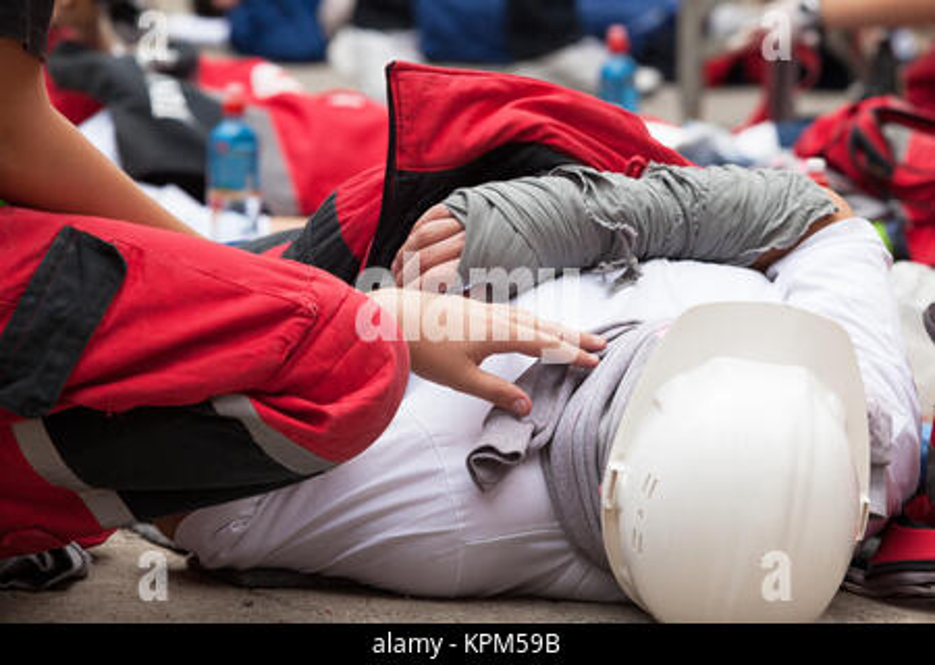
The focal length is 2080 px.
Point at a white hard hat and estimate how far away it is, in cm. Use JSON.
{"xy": [738, 470], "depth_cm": 166.5}
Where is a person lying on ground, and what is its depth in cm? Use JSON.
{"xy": [572, 445], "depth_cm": 178.4}
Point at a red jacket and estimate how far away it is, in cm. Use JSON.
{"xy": [464, 154], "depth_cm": 197.8}
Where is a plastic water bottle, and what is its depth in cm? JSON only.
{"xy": [233, 173], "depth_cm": 287.7}
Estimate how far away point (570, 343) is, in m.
1.84
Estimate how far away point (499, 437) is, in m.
1.80
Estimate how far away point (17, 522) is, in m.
1.67
